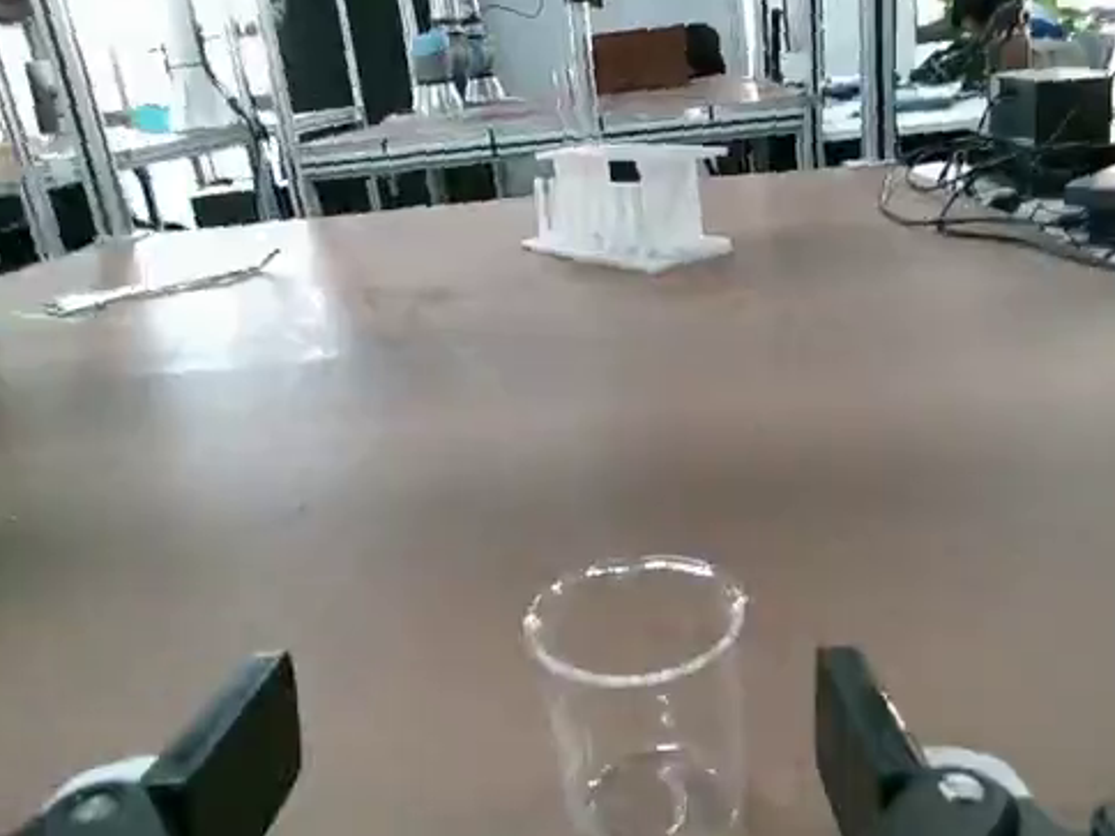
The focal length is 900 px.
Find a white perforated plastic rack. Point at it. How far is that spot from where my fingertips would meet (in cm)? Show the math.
Where the fingertips would meet: pixel (564, 679), depth ≈ 15.6 cm
White perforated plastic rack: pixel (639, 219), depth ≈ 79.1 cm
Forward = object depth - fingertip depth = 79.1 - 15.6 = 63.5 cm
Right of the fingertips ≈ 3.1 cm
Down from the fingertips ≈ -18.5 cm
Straight-line distance = sqrt(forward^2 + right^2 + down^2) = sqrt(63.5^2 + 3.1^2 + (-18.5)^2) = 66.2 cm
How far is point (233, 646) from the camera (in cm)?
30.5
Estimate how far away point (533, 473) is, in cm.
41.7
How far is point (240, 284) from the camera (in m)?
0.92
